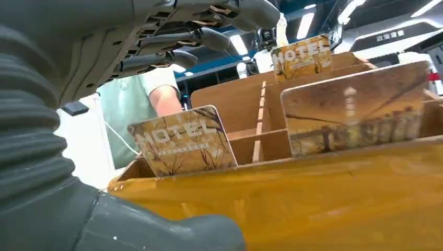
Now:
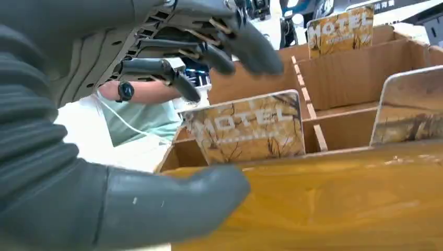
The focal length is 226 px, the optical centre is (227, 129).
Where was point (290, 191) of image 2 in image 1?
[221, 201]
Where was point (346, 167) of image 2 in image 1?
[269, 177]
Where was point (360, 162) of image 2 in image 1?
[281, 172]
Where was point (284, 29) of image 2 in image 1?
hidden
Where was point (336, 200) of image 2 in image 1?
[262, 210]
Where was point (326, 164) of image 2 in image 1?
[252, 175]
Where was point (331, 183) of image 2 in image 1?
[257, 193]
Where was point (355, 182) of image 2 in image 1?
[278, 192]
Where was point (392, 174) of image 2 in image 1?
[310, 184]
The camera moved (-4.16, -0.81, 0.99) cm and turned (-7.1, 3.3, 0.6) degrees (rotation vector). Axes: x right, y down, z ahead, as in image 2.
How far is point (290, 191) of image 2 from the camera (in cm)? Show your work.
Same point in image 1: (221, 201)
Lens distortion: small
Corrected for the turn = (221, 201) rotated by (7.1, -3.3, -0.6) degrees = (209, 171)
Parallax in x = 209 - 290 = -81 px
Pixels from centre = 209 - 227 = -18 px
Depth = (focal length * move right - pixels from centre * move ahead) / parallax = (226 * (-4.16) - (-18) * 0.99) / (-81) = (-940.16 - (-17.82)) / (-81) = -922.34 / (-81) = 11.4 cm
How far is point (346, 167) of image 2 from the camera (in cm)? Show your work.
Same point in image 1: (269, 177)
Lens distortion: small
Corrected for the turn = (269, 177) rotated by (7.1, -3.3, -0.6) degrees = (255, 148)
Parallax in x = 255 - 346 = -91 px
Pixels from centre = 255 - 227 = 28 px
Depth = (focal length * move right - pixels from centre * move ahead) / parallax = (226 * (-4.16) - 28 * 0.99) / (-91) = (-940.16 - 27.72) / (-91) = -967.88 / (-91) = 10.6 cm
